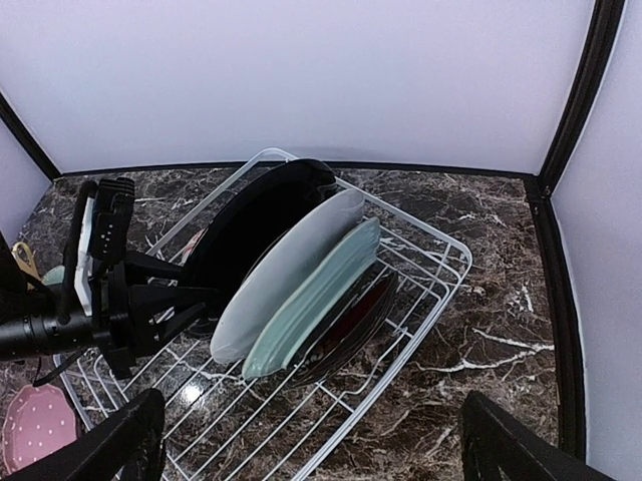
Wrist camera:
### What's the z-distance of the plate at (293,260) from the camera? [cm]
24.2 cm

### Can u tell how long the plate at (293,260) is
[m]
0.179 m

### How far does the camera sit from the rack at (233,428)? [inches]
14.2 in

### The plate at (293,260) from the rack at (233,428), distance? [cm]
25.4 cm

